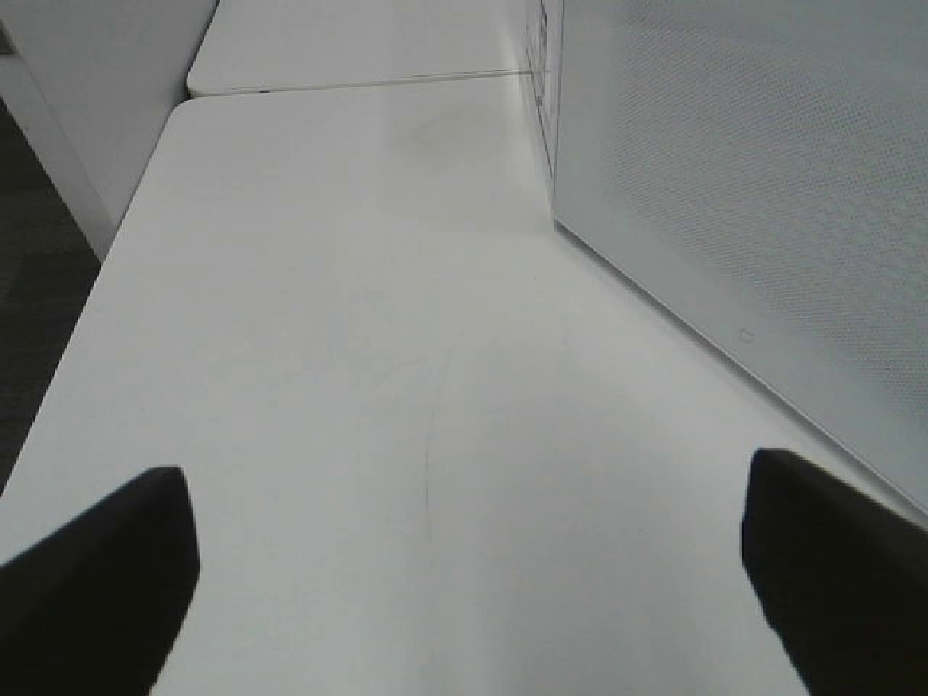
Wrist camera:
[request] Does the microwave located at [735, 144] lie on the left-hand or right-hand side of the gripper? Tell me briefly.
[reply] Right, as far as I can tell.
[request] Up or down from the gripper's aim in the wrist cam: how far to the microwave? Answer in meters. Answer in a sentence.
[reply] Moving 0.027 metres up aligns it.
